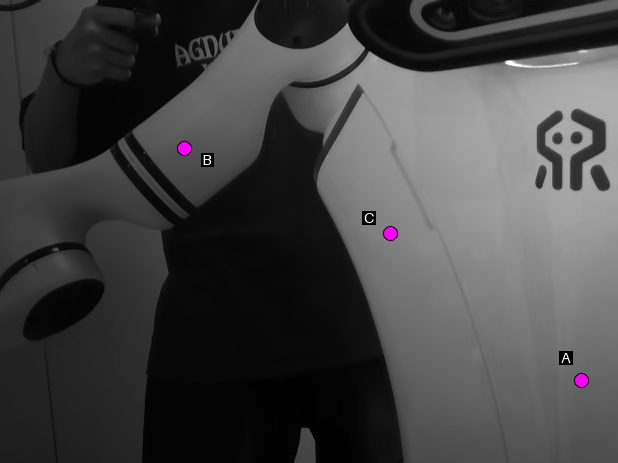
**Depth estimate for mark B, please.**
42.2 cm

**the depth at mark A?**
23.0 cm

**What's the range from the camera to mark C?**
30.4 cm

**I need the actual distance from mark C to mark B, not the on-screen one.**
18.6 cm

